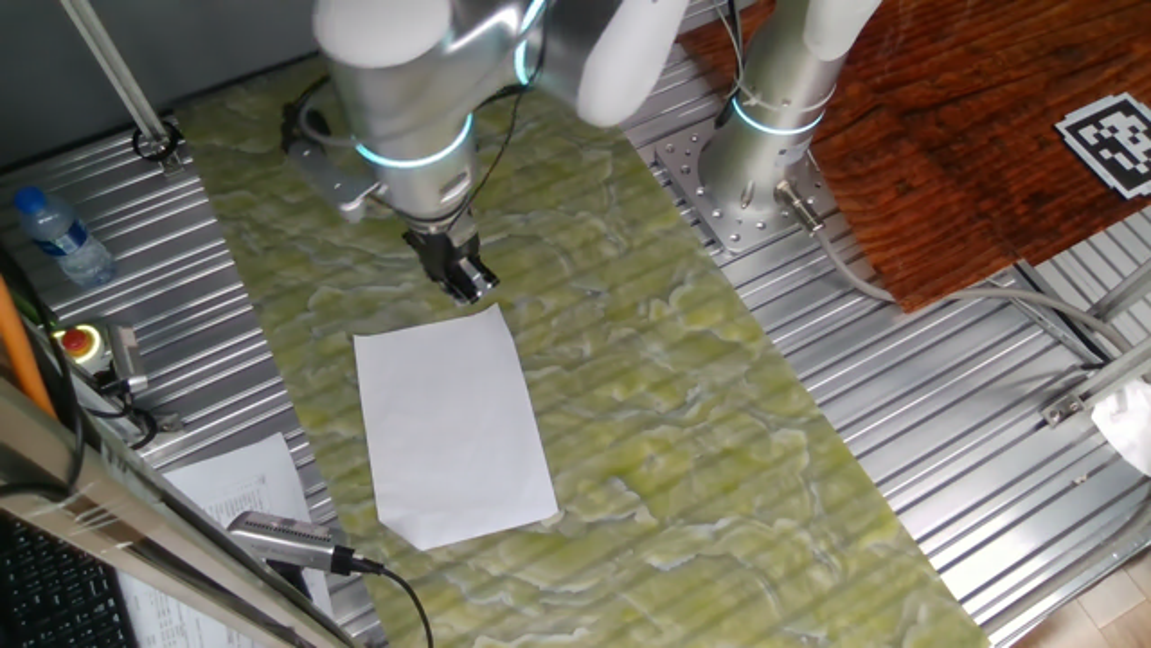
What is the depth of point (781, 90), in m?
1.018
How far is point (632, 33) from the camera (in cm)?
59.2
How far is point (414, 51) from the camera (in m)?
0.568
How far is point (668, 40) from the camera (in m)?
0.626
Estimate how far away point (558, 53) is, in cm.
60.9
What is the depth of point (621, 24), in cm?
59.1
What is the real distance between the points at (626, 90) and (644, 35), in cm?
4.2
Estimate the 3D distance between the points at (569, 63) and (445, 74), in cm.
9.1
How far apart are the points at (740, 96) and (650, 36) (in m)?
0.514
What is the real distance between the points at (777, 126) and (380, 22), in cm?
66.2
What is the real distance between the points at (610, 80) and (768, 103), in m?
0.504
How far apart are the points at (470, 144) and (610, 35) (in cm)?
17.0
